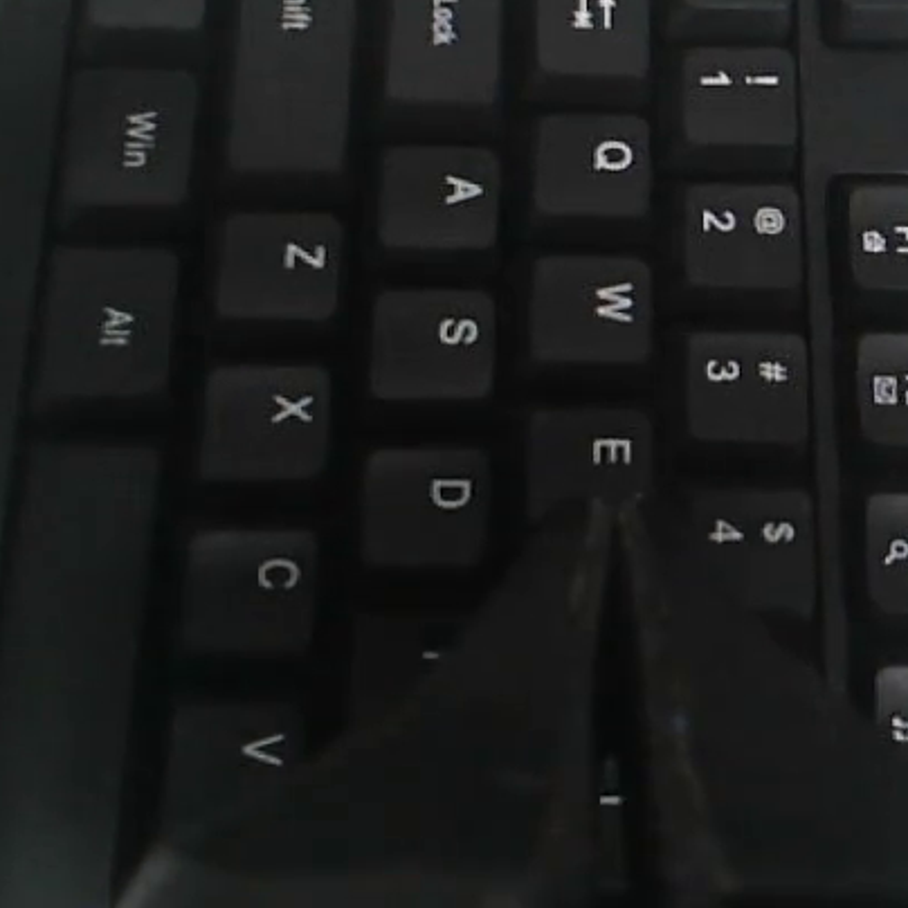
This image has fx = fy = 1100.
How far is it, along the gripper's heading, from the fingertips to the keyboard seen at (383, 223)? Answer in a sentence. In the gripper's forward direction, the gap from the tips to the keyboard seen at (383, 223) measures 3.0 cm.
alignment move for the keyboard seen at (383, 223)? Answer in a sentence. In the plane normal to the approach direction, the tool must move to align with the keyboard seen at (383, 223) by 2.7 cm left and 3.8 cm up.
